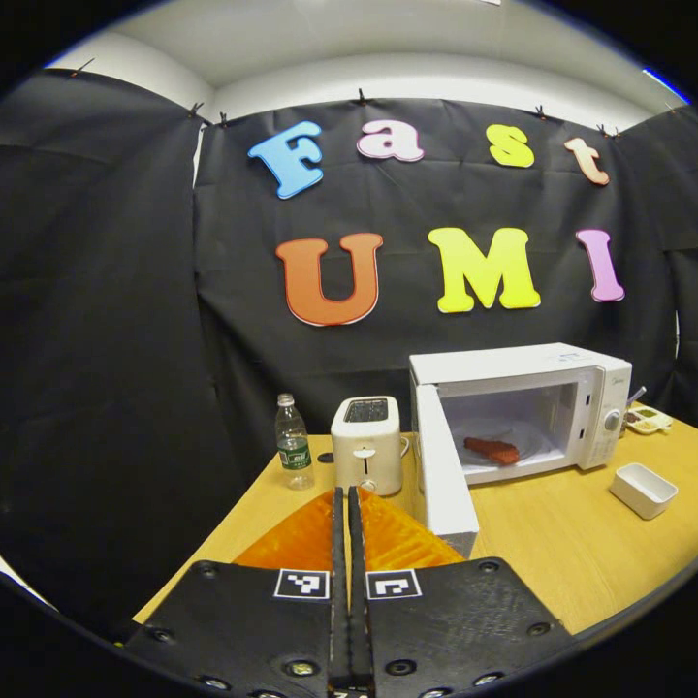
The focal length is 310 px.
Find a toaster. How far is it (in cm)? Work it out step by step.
Location: (365, 432)
Opposite edges: (333, 449), (400, 443)
Span in the image = √((400 − 333)² + (449 − 443)²) = 67 px
Real span ≈ 11.0 cm
Distance = focal length × real span ÷ span in the image = 310 × 11.0 ÷ 67 = 50.9 cm
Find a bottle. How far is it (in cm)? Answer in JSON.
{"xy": [288, 425], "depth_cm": 51.8}
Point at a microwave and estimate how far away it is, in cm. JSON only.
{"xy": [516, 405], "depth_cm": 63.7}
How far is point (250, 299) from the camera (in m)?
0.83
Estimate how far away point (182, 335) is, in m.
0.74
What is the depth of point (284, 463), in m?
0.52
